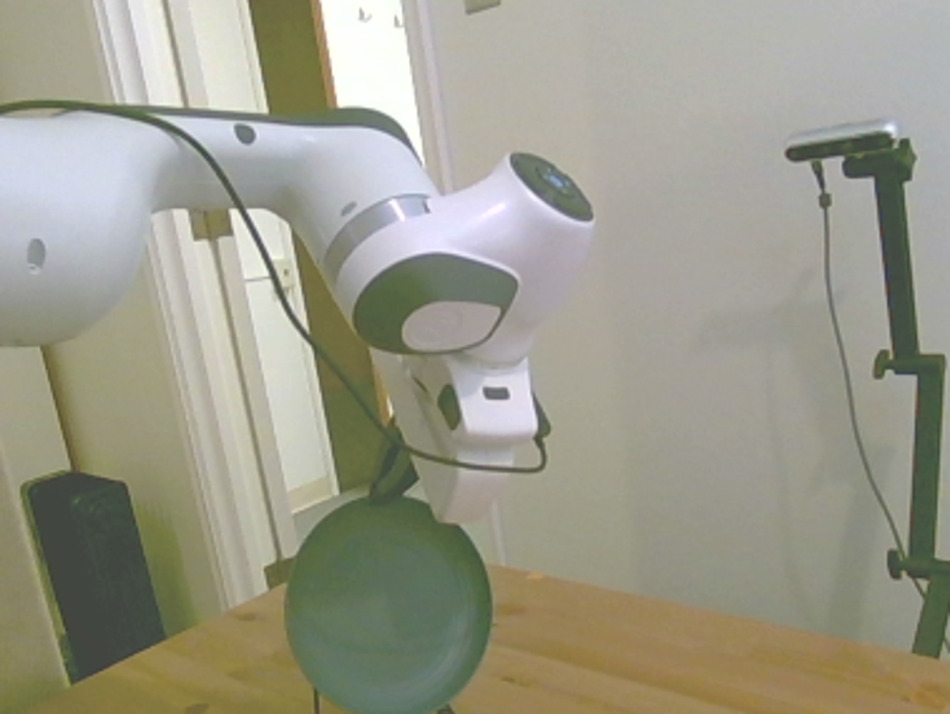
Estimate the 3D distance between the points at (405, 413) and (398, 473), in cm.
5.7
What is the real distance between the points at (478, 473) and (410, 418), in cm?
9.8
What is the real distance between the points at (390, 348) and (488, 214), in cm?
10.4
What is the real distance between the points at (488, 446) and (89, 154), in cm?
32.9
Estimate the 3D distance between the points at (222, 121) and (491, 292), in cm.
19.1
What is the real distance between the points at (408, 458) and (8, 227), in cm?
41.0
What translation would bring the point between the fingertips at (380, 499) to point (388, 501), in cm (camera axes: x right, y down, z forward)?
0.8, 0.1, -1.0
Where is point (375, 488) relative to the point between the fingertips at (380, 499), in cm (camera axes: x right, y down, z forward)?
-0.2, -1.0, -1.5
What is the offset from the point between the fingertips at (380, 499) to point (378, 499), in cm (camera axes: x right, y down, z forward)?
0.1, -0.1, -1.9
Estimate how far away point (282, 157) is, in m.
0.624
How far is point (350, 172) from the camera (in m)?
0.625
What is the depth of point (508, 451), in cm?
72.6
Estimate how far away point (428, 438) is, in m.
0.760
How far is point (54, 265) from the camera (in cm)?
44.8
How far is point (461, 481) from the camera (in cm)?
71.2
